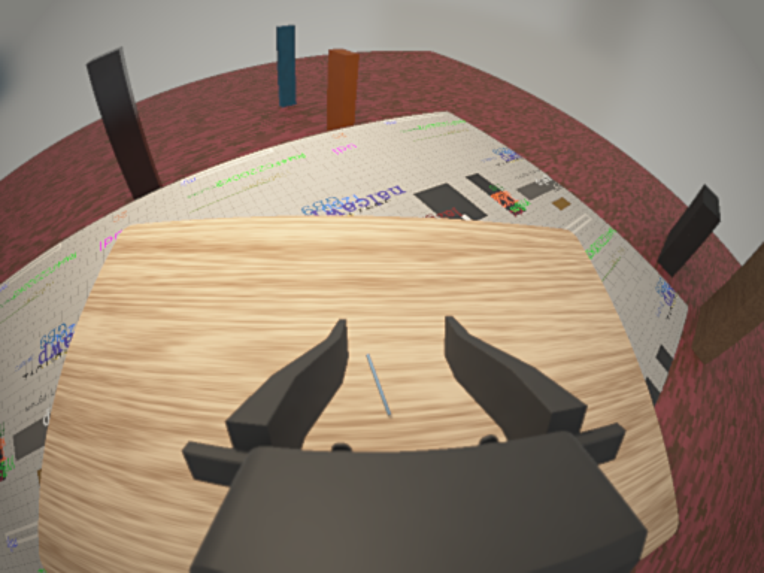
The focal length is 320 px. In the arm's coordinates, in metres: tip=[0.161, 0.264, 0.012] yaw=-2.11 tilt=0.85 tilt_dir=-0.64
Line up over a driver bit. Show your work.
Driver bit: pixel (378, 384)
Where the gripper would land if it went straight down: (382, 382)
Error right in the picture: about -0.003 m
Error up in the picture: about -0.002 m
Picture right, in the arm's axes = (cos(yaw), sin(yaw)) = (cos(-2.11), sin(-2.11)) = (-0.513, -0.858)
Picture up, in the arm's axes = (-sin(yaw), cos(yaw)) = (0.858, -0.513)
Move = error right * picture right + error up * picture up = -0.003 * (-0.513, -0.858) + (-0.002) * (0.858, -0.513) = (0.000, 0.004) m
Goal = tip + move = (0.161, 0.264) + (0.000, 0.004) = (0.161, 0.268) m
Length of the move = sqrt(0.000^2 + 0.004^2) = 0.004 m
Lined up before moving (within 0.02 m)? 0.004 < 0.02, so yes
